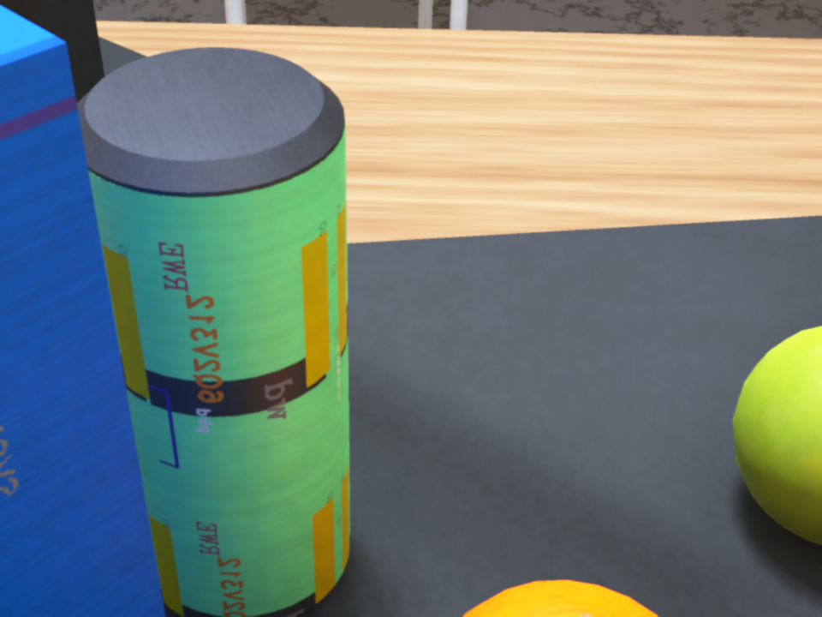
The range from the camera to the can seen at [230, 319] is 219 millimeters.
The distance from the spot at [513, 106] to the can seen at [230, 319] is 306 millimeters.
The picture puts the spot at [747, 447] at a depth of 297 millimeters.
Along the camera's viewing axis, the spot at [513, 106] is 501 millimeters out.
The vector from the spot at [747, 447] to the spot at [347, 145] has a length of 231 millimeters.
